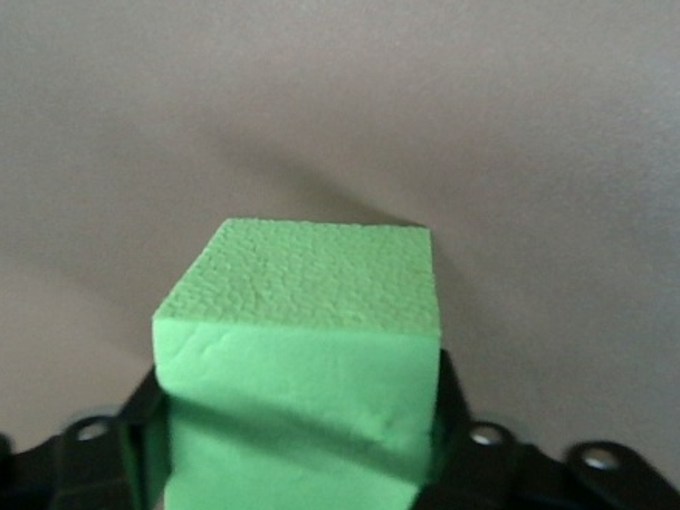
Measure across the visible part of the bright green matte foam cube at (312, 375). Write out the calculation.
True size ≈ 6.1 cm
Edge pixels: (158, 375), (436, 375)
Apparent size = 436 - 158 = 278 px
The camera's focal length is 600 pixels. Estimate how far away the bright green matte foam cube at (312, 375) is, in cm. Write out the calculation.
Depth = focal length × true size / apparent size = 600 × 6.1 / 278 = 13.2 cm
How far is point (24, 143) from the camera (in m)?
0.181
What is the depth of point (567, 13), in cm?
15.7
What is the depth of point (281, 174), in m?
0.176
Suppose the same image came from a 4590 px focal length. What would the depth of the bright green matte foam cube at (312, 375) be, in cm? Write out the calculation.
Depth = focal length × true size / apparent size = 4590 × 6.1 / 278 = 100.7 cm
